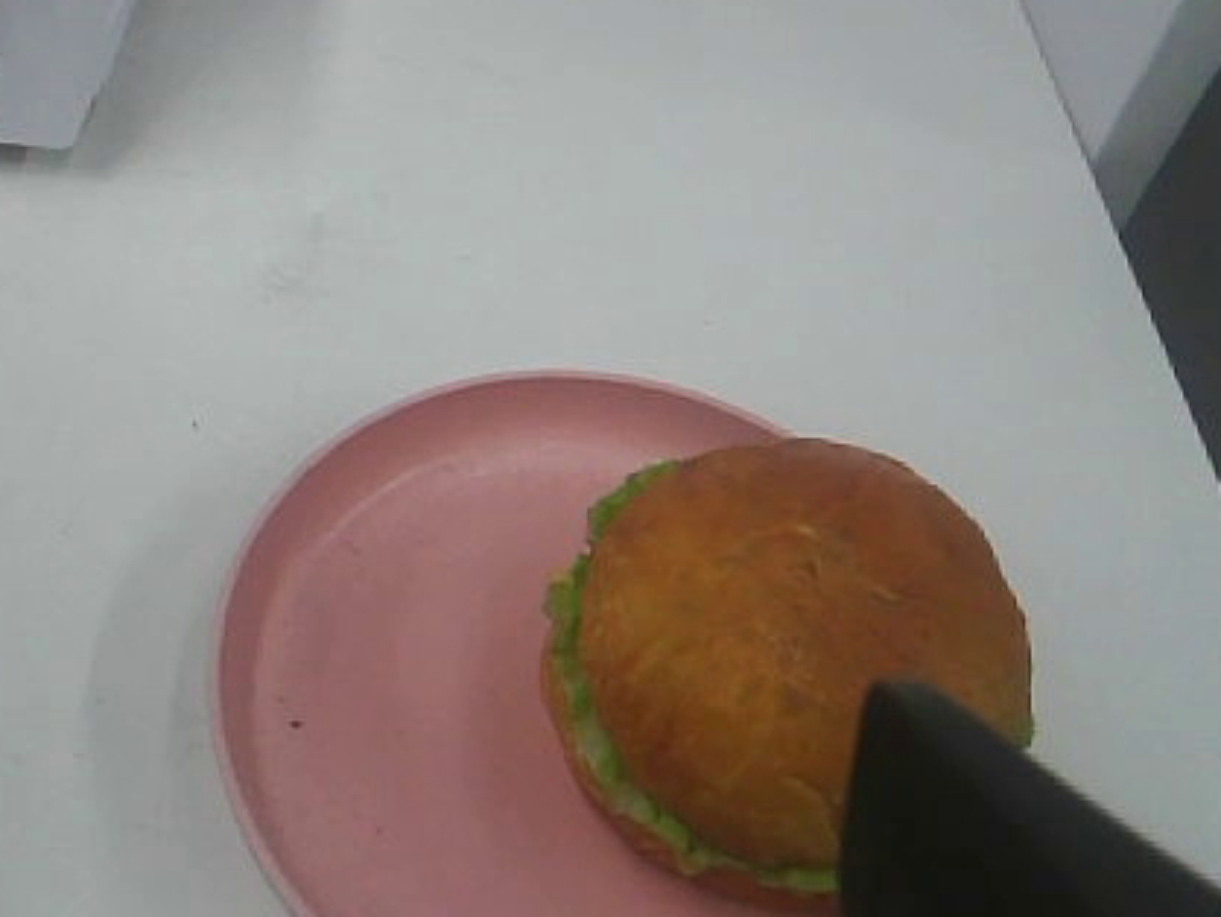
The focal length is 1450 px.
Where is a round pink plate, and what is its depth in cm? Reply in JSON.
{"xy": [366, 565], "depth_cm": 41.9}
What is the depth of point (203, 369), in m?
0.47
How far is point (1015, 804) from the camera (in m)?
0.09
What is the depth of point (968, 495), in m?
0.46
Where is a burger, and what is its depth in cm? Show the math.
Location: (793, 638)
Endpoints: (589, 796), (961, 508)
Apparent size = sqrt((961 - 589)**2 + (796 - 508)**2) = 470 px
Physical size ~ 10.8 cm
Distance = focal length * physical size / apparent size = 1450 * 10.8 / 470 = 33.3 cm
